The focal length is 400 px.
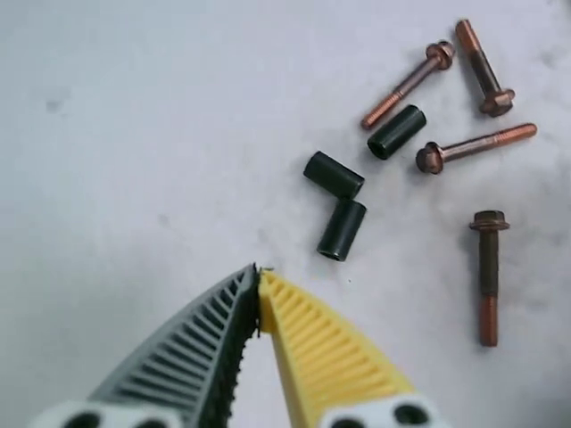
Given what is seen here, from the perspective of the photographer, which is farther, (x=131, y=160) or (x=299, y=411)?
(x=131, y=160)

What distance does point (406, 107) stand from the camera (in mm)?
243

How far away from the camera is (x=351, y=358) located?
3.65 inches

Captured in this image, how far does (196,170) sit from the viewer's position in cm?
25.8

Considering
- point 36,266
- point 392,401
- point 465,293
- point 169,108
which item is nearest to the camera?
point 392,401

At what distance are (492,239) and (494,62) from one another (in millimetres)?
122

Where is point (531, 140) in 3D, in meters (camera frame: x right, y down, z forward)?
(0.148, -0.045, 0.244)

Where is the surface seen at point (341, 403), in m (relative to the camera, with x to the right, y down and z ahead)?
(0.011, 0.038, 0.081)

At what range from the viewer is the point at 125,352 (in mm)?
227

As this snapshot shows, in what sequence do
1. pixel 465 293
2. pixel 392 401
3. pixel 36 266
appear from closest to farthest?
pixel 392 401
pixel 465 293
pixel 36 266

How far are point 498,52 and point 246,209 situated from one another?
0.19 m

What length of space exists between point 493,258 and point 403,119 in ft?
0.30

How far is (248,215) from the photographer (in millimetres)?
246

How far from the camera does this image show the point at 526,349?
0.692ft

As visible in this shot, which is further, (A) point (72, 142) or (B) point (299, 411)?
(A) point (72, 142)

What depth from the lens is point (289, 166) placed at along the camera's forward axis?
0.25 meters

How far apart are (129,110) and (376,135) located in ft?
0.55

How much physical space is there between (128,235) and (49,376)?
89 millimetres

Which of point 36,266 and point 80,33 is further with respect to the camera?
point 80,33

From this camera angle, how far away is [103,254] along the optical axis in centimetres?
24.6

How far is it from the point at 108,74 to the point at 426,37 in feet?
0.73

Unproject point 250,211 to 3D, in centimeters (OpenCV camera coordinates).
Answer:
(-2.3, -0.1, 24.7)

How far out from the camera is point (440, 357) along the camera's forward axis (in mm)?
213
